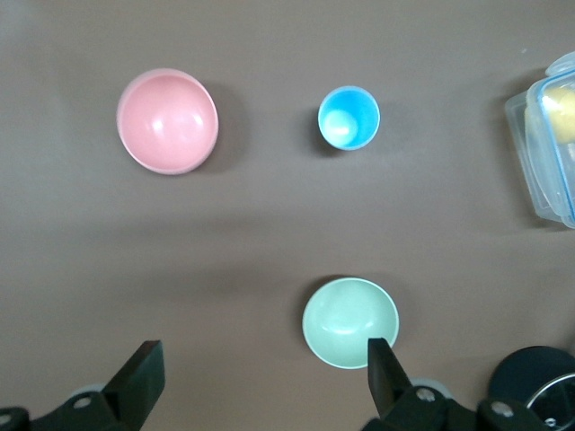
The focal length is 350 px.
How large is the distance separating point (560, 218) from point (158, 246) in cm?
58.9

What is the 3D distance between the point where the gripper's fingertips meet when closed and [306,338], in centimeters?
37.0

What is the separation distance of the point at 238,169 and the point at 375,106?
0.696 ft

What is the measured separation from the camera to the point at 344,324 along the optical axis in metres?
0.543

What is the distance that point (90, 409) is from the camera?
100 mm

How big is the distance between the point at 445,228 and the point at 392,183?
0.107m

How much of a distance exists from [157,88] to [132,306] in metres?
0.334

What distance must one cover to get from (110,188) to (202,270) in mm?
187

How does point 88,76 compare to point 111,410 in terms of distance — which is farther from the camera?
point 88,76

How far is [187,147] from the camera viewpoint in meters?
0.501

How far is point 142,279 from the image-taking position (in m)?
0.542

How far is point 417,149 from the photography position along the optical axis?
0.512 meters

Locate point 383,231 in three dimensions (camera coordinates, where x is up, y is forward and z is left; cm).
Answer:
(-2.2, 52.9, -14.2)

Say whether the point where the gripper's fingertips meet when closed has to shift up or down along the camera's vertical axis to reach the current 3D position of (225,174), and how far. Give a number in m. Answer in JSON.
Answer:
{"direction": "up", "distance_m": 0.123}

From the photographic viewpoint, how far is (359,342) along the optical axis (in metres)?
0.540

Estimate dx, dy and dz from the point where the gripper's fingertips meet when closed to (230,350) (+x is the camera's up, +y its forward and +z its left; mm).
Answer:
(-155, 392, 84)

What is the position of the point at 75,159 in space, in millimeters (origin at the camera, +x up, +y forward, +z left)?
(87, 520, 323)

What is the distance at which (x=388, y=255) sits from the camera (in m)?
0.533

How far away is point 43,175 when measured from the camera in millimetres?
523

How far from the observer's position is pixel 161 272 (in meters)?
0.540

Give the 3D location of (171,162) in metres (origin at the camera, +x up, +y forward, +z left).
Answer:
(0.077, 0.498, 0.170)

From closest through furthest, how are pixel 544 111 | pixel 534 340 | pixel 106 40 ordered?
pixel 544 111 < pixel 106 40 < pixel 534 340

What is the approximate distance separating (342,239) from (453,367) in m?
0.278

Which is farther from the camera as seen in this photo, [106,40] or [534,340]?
[534,340]

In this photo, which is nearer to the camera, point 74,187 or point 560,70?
point 560,70

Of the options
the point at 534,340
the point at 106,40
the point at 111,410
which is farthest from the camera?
the point at 534,340

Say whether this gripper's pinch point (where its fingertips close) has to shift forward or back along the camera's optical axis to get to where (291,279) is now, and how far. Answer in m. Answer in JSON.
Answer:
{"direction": "forward", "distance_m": 0.377}
